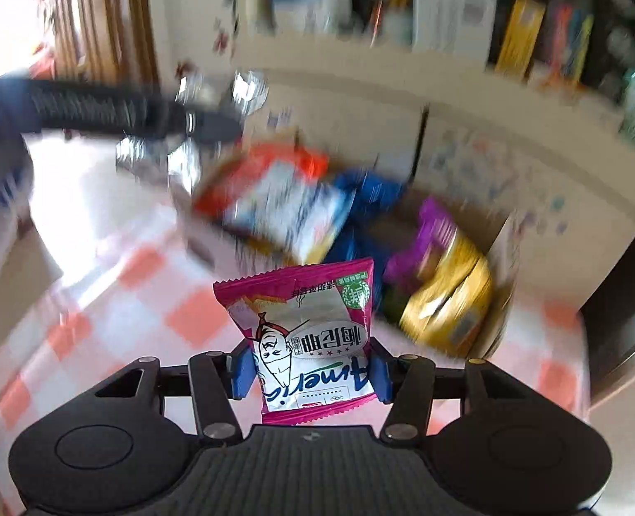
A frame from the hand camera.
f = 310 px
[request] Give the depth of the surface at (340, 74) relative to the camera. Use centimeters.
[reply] 29.5 centimeters
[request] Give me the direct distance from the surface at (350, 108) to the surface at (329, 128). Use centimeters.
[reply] 4.1 centimeters
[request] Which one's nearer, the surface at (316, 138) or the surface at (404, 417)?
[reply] the surface at (404, 417)
